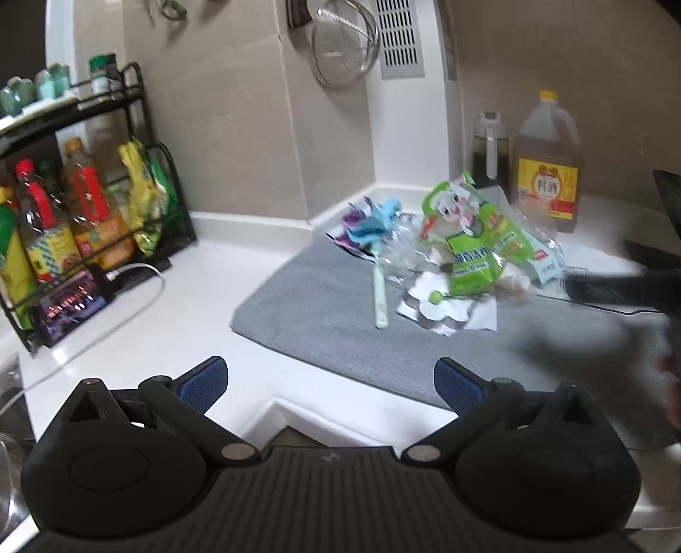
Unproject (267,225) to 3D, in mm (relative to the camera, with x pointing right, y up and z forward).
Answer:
(-105, 95, 490)

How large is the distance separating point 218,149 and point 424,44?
1.311 ft

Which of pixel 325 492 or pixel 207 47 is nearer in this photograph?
pixel 325 492

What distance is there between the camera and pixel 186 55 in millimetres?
397

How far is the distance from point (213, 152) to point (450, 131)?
42.5cm

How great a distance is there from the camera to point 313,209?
46.0cm

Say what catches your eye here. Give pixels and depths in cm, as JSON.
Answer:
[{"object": "white stick", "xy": [380, 298], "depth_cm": 34.5}, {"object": "grey mat", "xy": [324, 323], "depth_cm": 32.3}, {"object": "dark bottle", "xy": [490, 153], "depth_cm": 47.7}, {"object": "yellow label", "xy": [547, 170], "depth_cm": 43.3}, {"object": "green snack bag", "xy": [473, 251], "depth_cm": 31.0}, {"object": "black rack", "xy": [112, 104], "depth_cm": 44.6}]

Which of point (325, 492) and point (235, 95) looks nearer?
point (325, 492)

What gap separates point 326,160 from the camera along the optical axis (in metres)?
0.460

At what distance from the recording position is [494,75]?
478mm

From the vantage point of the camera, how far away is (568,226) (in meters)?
0.461

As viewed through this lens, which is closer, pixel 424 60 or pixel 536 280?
pixel 536 280

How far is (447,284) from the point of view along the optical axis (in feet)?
1.076

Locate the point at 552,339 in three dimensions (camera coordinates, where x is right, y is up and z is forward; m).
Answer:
(0.220, -0.055, 0.259)

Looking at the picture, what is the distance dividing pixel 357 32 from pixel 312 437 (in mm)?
515

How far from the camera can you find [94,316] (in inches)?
16.65

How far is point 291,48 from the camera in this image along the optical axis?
1.101 feet

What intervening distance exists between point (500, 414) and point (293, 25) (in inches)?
17.97
